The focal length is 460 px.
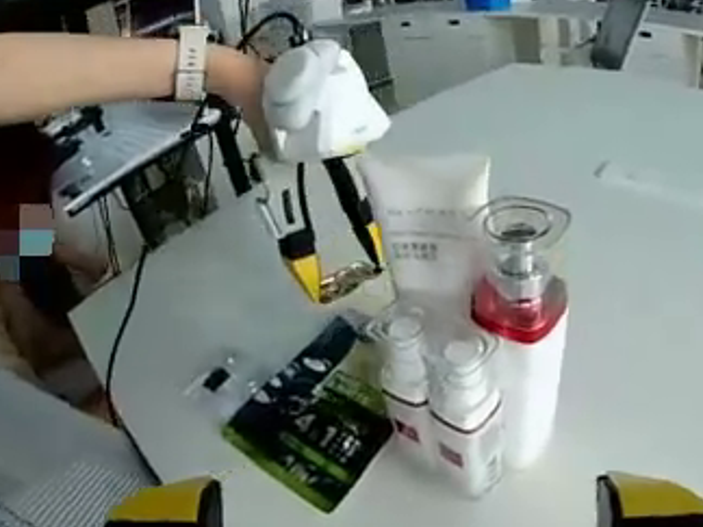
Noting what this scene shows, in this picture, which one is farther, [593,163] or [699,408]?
[593,163]

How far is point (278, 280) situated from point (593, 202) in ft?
1.169

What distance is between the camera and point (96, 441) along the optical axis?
0.303m

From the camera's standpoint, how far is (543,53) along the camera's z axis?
259.5 centimetres

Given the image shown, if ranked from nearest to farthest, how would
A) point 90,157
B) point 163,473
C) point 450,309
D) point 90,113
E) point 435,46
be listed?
point 450,309
point 163,473
point 90,157
point 90,113
point 435,46

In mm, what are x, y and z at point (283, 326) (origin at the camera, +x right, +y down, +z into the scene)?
(-62, 56, 407)

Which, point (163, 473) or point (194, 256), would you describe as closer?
point (163, 473)

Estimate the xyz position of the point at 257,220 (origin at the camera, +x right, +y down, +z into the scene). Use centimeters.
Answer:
(-12.6, -5.7, 59.7)

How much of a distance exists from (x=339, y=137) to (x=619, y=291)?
0.866ft

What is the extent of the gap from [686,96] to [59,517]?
1124mm

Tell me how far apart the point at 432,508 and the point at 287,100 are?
0.250 meters

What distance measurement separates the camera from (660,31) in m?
1.637

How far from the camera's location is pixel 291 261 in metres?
0.349

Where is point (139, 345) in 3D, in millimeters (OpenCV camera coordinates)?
(-220, 82, 431)

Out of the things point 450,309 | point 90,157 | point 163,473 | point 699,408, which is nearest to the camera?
point 450,309

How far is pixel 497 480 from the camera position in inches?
9.19

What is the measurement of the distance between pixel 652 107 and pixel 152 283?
870 millimetres

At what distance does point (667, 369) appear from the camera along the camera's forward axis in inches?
10.40

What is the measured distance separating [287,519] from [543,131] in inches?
25.22

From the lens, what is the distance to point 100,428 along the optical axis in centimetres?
32.3

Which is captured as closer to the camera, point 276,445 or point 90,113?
point 276,445

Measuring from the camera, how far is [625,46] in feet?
4.995

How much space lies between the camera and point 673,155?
0.516 m
